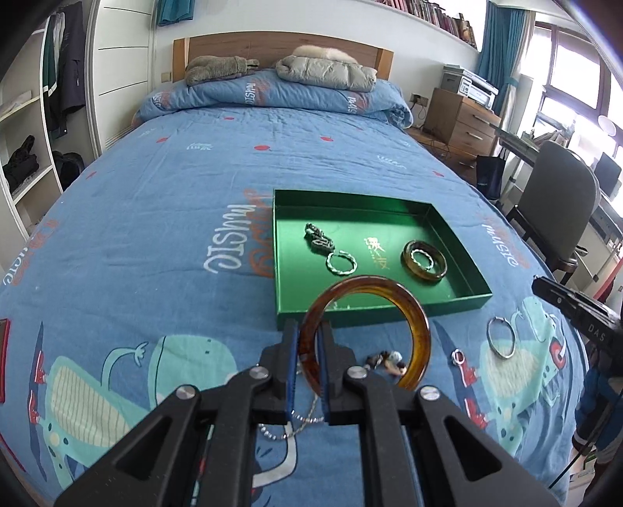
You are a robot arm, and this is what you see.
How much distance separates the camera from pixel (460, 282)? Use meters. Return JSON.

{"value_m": 0.315}

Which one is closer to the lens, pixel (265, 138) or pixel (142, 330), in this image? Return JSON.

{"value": "pixel (142, 330)"}

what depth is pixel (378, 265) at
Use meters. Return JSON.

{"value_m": 0.314}

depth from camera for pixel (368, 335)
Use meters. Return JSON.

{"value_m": 0.243}

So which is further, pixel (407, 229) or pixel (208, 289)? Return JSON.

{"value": "pixel (407, 229)"}

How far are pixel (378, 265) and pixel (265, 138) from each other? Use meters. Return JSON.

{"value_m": 0.549}

